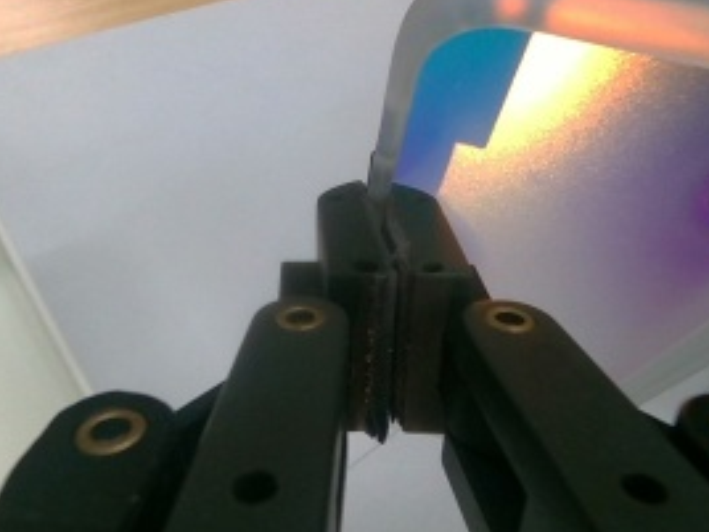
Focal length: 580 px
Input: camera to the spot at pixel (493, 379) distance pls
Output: It's about 2.7 in away.
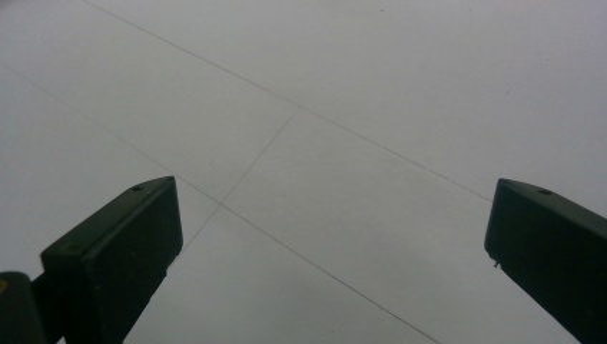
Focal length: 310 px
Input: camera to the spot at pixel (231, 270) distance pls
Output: It's about 7.2 in away.
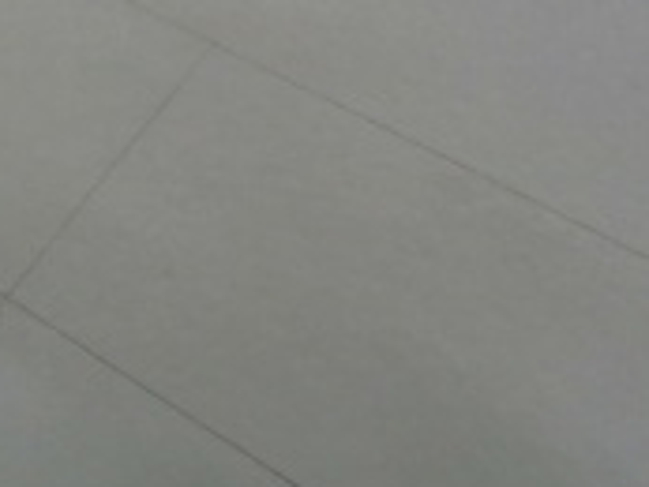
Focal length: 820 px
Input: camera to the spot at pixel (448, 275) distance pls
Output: It's about 8.2 in away.
